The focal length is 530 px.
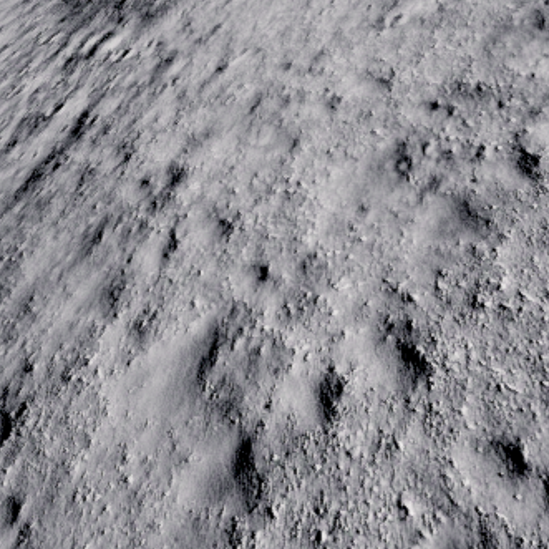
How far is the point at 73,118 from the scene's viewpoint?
14.2 meters

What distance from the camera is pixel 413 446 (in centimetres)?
553

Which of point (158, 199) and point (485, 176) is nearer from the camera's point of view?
point (485, 176)

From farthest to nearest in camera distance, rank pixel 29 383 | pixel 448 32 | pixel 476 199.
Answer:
pixel 448 32
pixel 29 383
pixel 476 199

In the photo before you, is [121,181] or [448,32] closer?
[448,32]

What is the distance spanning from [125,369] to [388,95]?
634cm

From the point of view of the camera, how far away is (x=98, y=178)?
1168cm

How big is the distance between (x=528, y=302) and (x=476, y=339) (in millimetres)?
725

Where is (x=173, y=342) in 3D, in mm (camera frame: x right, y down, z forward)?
(-1374, 882, 7842)

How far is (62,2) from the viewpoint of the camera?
74.8 feet

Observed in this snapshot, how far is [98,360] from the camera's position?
27.0 ft

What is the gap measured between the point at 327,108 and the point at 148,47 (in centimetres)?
821

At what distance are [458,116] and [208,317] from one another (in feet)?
16.6

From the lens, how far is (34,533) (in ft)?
22.8

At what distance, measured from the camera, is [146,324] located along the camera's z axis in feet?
27.2

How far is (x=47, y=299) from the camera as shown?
968cm

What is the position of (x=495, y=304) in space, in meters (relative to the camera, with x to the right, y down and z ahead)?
(2.56, 0.32, 6.03)

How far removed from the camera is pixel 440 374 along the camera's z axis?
5.85 metres

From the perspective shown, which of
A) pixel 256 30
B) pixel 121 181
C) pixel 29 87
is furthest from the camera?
pixel 29 87

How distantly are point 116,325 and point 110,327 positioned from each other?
0.11 meters

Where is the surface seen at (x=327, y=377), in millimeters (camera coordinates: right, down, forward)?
(650, 1153, 6441)

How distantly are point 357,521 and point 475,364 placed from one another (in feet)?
6.37

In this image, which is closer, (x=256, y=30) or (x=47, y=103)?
(x=256, y=30)
